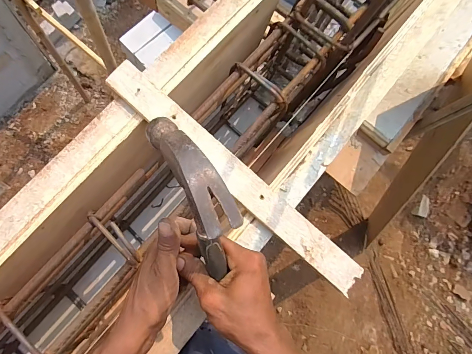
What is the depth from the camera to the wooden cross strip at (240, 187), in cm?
39.3
